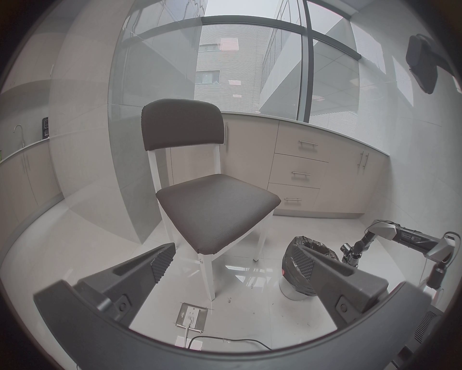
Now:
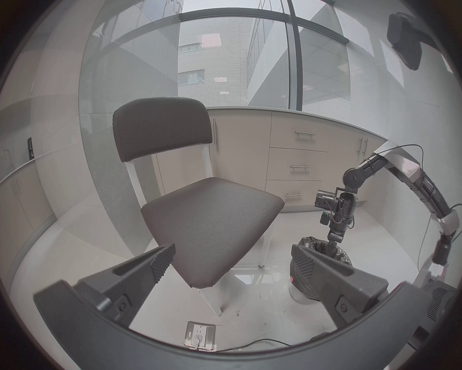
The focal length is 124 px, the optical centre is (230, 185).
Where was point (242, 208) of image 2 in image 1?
[244, 200]
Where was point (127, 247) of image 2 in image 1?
[134, 230]
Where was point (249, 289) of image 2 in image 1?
[242, 280]
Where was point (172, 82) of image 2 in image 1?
[190, 83]
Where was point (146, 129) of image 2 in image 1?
[170, 125]
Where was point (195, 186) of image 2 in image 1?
[205, 179]
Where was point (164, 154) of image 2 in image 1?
[177, 149]
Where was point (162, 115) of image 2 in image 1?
[184, 115]
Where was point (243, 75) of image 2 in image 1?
[257, 80]
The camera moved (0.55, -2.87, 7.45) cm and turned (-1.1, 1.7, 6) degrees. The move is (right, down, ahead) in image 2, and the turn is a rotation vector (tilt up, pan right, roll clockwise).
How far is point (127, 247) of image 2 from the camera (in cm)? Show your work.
Match in image 1: (134, 230)
Lens distortion: too large to triangulate
Depth ≈ 51.0 cm
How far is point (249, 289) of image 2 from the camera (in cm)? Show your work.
Match in image 1: (242, 280)
Lens distortion: too large to triangulate
Depth ≈ 48.9 cm
